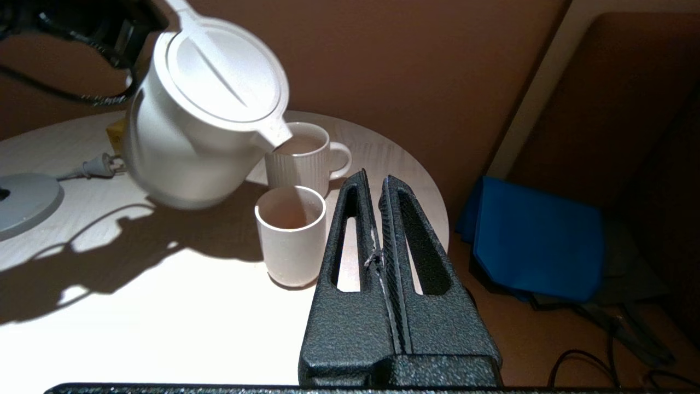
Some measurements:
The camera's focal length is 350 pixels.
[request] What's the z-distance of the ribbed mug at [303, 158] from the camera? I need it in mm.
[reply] About 450 mm.
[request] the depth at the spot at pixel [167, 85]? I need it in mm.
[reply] About 261 mm.
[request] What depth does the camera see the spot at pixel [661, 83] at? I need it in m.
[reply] About 0.648 m.
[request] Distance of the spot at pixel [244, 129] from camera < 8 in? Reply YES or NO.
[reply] NO.
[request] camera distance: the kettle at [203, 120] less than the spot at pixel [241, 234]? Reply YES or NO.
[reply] YES.
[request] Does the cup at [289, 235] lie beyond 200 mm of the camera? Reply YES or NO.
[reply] YES.
